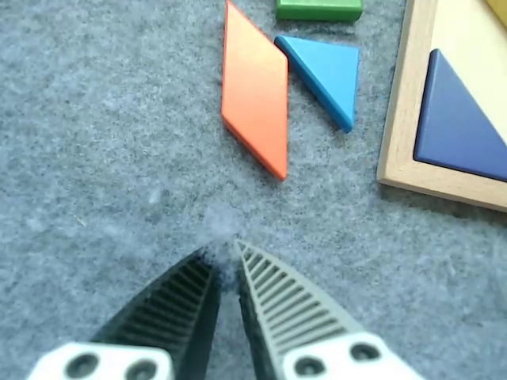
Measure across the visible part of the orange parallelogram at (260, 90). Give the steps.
Physical size ≈ 2.4 cm
Edges: (223, 90), (287, 90)
Size in pixels = 287 - 223 = 64 px
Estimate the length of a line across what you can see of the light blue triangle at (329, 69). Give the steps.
Physical size ≈ 2.4 cm
Edges: (308, 88), (355, 48)
Size in pixels = sqrt((355 - 308)^2 + (88 - 48)^2) = 62 px
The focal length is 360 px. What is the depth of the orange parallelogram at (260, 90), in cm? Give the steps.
Depth = focal length * physical size / size in pixels = 360 * 2.4 / 64 = 13.5 cm
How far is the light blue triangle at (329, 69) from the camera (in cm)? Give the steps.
Depth = focal length * physical size / size in pixels = 360 * 2.4 / 62 = 13.9 cm
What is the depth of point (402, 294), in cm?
13.6
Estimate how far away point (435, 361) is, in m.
0.133
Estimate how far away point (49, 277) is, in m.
0.132
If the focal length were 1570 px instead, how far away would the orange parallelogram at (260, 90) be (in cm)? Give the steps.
Depth = focal length * physical size / size in pixels = 1570 * 2.4 / 64 = 58.9 cm
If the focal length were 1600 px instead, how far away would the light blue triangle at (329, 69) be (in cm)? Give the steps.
Depth = focal length * physical size / size in pixels = 1600 * 2.4 / 62 = 61.9 cm
